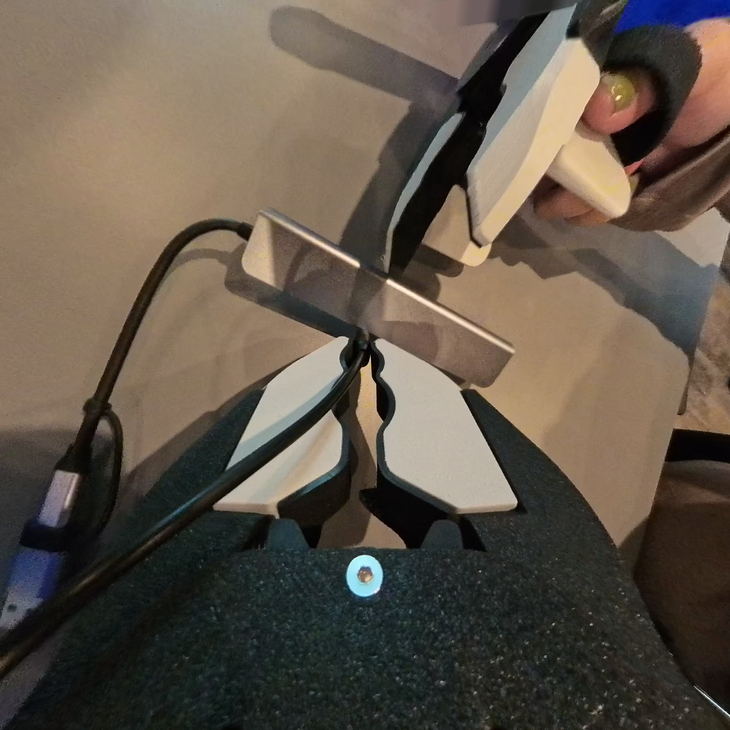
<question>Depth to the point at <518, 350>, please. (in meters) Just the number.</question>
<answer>0.195</answer>
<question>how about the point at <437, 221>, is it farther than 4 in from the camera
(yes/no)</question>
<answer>yes</answer>
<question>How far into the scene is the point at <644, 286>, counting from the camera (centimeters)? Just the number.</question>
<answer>24.7</answer>
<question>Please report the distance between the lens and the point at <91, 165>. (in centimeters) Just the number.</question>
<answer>13.1</answer>
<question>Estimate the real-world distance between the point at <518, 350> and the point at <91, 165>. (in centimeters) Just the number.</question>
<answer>23.7</answer>
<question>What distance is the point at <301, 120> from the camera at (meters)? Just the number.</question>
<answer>0.166</answer>
